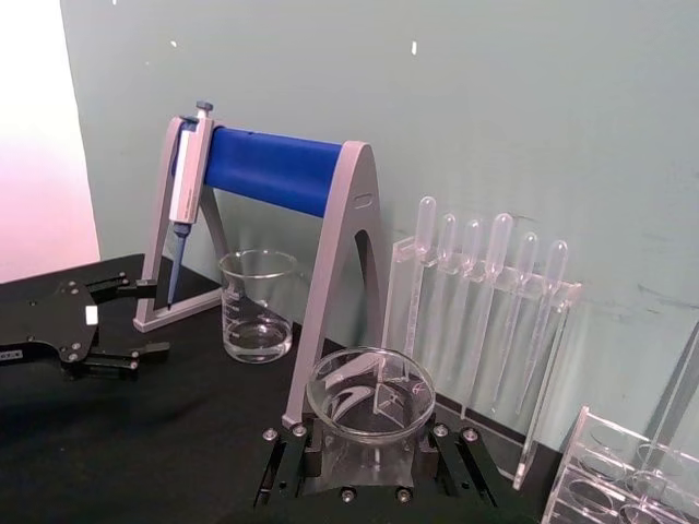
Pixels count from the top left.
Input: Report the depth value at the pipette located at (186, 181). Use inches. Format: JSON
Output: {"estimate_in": 18.9}
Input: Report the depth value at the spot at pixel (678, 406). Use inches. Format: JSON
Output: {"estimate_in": 13.5}
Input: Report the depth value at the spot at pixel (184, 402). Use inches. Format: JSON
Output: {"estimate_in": 17.5}
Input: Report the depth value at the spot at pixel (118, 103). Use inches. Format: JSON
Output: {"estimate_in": 31.4}
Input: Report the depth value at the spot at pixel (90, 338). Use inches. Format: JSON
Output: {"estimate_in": 13.1}
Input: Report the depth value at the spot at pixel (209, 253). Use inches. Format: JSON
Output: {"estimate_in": 28.5}
